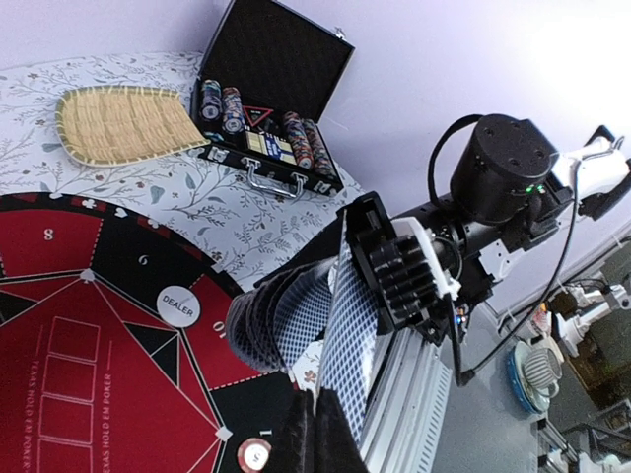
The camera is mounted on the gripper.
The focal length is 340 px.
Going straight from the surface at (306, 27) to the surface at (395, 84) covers 235 mm.
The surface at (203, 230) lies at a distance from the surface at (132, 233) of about 95 mm.
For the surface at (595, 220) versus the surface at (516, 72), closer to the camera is the surface at (595, 220).
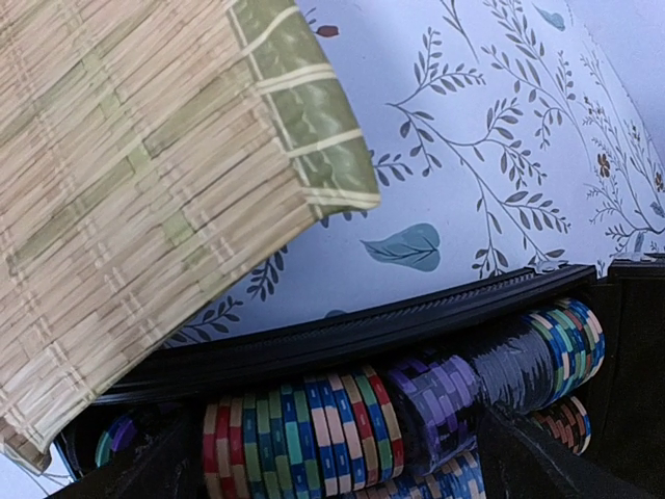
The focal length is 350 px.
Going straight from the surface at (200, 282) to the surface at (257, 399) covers 38 mm.
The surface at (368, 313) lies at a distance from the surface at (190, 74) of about 93 mm.
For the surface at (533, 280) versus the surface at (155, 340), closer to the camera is the surface at (155, 340).
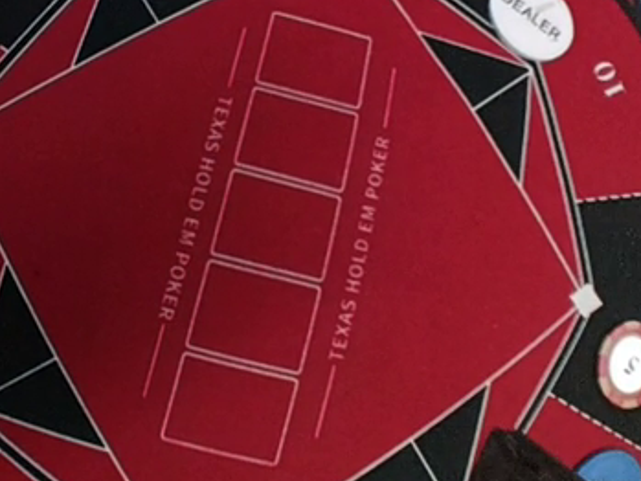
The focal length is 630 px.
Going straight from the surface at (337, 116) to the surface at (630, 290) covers 162 mm.
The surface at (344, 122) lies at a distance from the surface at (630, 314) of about 163 mm.
